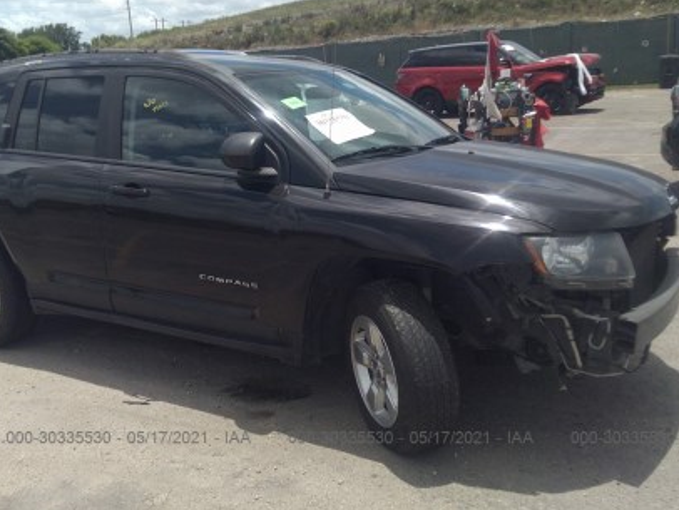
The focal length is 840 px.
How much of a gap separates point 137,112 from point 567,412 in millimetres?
2779

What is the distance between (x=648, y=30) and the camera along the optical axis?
27269 mm

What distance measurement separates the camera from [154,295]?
15.0 ft

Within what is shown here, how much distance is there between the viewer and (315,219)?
389 centimetres

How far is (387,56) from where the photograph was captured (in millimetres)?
31322

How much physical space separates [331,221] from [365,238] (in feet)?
0.64

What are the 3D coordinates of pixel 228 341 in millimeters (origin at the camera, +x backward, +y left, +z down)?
(-4372, 583, 454)

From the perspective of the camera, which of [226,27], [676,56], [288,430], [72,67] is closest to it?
[288,430]

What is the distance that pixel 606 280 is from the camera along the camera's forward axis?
3.54 m

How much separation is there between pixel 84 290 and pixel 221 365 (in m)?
0.93

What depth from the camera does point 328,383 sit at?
15.5 feet

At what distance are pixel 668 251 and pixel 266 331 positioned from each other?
203 centimetres

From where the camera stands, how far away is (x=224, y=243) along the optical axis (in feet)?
13.8

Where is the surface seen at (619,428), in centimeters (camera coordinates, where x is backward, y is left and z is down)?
(-409, -132, 82)

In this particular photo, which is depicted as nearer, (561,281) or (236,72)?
(561,281)

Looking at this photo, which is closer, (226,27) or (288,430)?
(288,430)

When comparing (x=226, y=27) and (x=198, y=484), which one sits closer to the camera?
(x=198, y=484)

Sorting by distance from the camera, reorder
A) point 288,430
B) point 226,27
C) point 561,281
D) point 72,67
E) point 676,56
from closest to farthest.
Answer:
1. point 561,281
2. point 288,430
3. point 72,67
4. point 676,56
5. point 226,27

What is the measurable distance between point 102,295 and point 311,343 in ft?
4.67

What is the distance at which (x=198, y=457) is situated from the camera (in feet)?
12.9

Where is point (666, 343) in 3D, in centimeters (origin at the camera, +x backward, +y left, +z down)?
(-510, -191, 52)

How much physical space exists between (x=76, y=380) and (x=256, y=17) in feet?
219

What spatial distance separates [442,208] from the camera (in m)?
3.67
